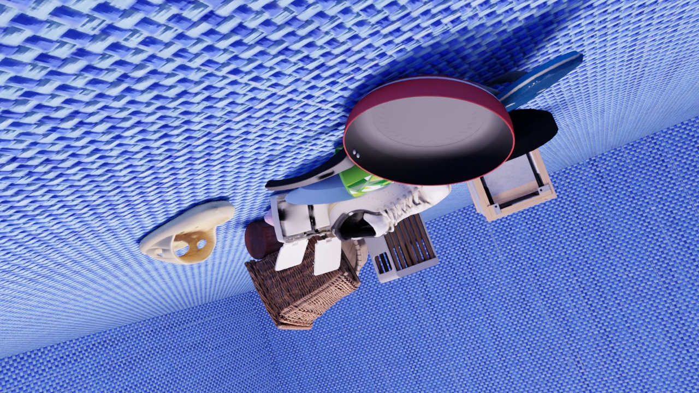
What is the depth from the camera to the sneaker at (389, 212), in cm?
91.7
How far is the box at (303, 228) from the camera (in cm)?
98.8
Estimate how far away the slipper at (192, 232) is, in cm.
90.5
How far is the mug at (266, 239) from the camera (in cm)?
115.4
